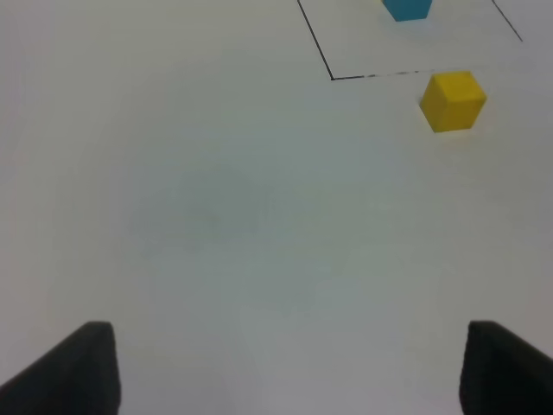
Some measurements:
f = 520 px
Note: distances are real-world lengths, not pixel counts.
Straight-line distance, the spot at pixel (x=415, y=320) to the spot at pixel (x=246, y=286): 0.125 meters.
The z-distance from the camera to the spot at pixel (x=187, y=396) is 0.342 meters.
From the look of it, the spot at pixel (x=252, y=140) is 0.477 meters from the camera.
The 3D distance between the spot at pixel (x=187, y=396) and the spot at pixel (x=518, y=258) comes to 0.274 meters.
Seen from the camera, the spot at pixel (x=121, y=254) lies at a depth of 0.399 meters.
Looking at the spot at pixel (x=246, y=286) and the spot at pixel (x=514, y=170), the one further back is the spot at pixel (x=514, y=170).
